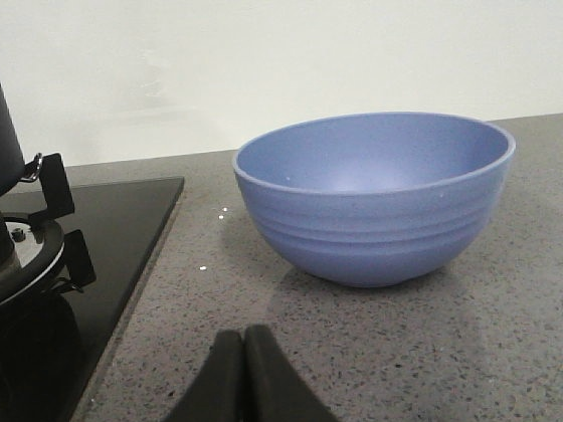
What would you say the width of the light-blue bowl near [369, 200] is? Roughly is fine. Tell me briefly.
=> 5 inches
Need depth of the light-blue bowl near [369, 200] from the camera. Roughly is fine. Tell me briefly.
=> 8 inches.
